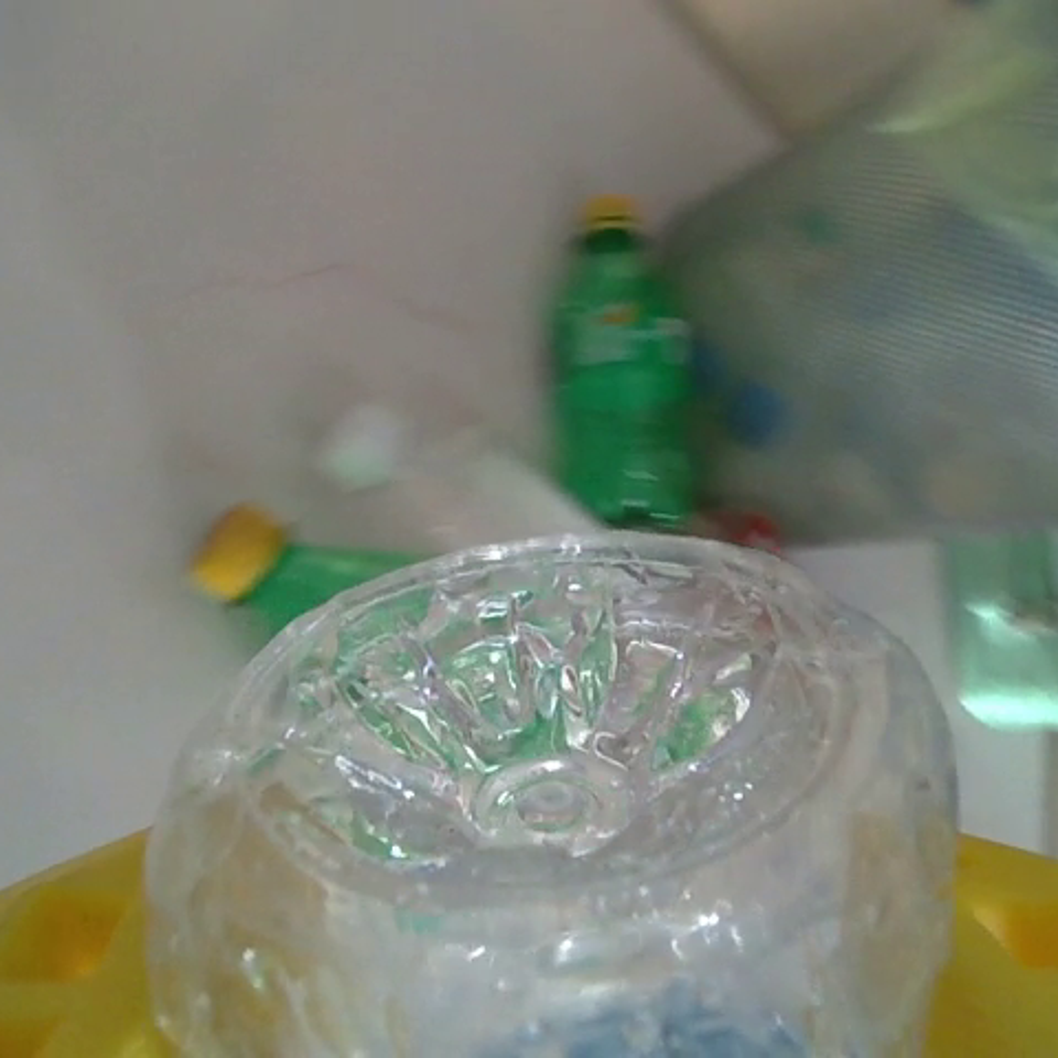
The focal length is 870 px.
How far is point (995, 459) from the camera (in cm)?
35.5
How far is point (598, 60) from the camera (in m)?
0.484
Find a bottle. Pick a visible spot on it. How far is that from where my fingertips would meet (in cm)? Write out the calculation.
Where the fingertips would meet: pixel (584, 850), depth: about 9.4 cm
Bottle: pixel (620, 340), depth: about 38.2 cm
Forward = object depth - fingertip depth = 38.2 - 9.4 = 28.8 cm
Right of the fingertips: about 2.1 cm
Down from the fingertips: about -11.7 cm
Straight-line distance = sqrt(forward^2 + right^2 + down^2) = sqrt(28.8^2 + 2.1^2 + (-11.7)^2) = 31.2 cm
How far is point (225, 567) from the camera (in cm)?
26.3
